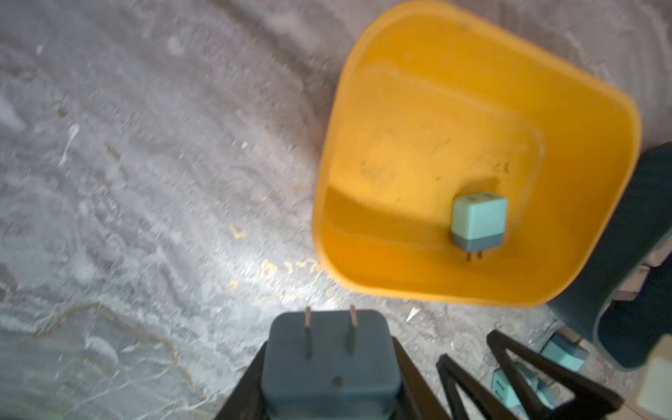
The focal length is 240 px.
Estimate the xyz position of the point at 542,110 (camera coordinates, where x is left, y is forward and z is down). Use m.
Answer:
(-0.185, 0.205, -0.085)

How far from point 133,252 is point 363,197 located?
19.1cm

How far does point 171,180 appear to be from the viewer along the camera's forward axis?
0.582ft

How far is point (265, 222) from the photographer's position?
20.1cm

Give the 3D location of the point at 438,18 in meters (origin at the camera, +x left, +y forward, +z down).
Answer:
(-0.058, 0.127, -0.099)

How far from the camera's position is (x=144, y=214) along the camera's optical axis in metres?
0.18

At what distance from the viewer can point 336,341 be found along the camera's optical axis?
2.79 inches

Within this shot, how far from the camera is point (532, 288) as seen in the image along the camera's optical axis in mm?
212

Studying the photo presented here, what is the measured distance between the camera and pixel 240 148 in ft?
0.59

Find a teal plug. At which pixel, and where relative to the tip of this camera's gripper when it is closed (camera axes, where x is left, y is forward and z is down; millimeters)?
[327,356], offset (1, -27, -12)

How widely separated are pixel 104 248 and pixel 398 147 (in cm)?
24.7

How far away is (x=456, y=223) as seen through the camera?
229 millimetres

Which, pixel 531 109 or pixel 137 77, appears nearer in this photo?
pixel 137 77

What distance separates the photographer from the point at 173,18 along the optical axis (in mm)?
151

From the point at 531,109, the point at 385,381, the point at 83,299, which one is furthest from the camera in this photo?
the point at 531,109

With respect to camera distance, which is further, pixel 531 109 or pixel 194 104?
pixel 531 109

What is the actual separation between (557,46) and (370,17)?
0.585 ft

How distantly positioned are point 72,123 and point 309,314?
20.3 centimetres
